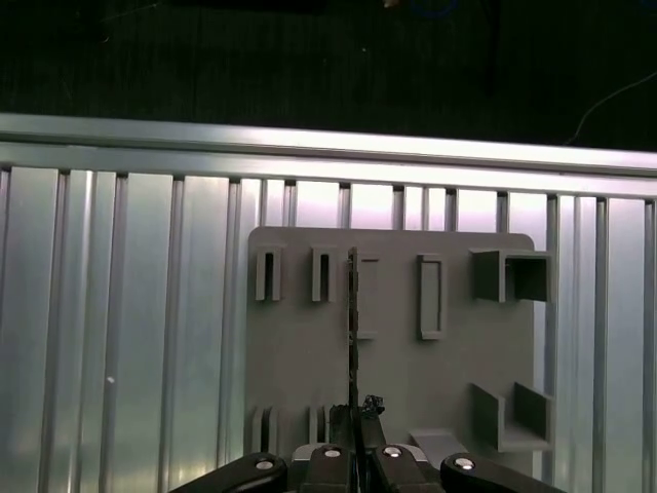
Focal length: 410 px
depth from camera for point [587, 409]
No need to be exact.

~30 centimeters

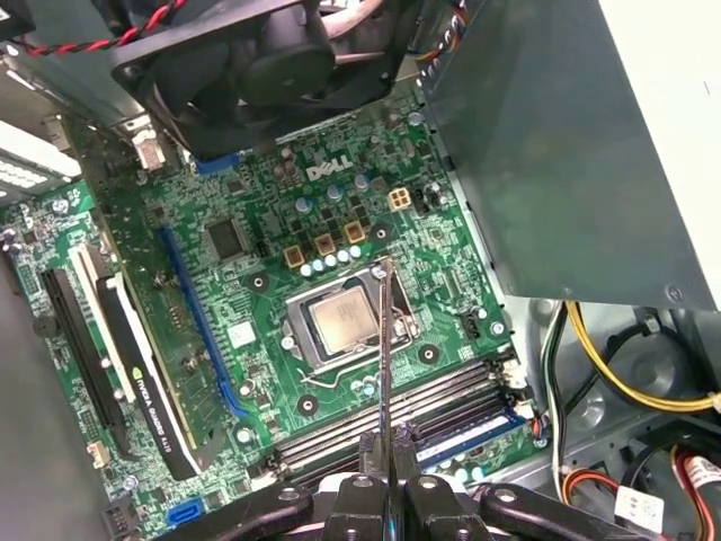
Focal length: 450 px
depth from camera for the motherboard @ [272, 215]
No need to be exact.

~25 centimeters

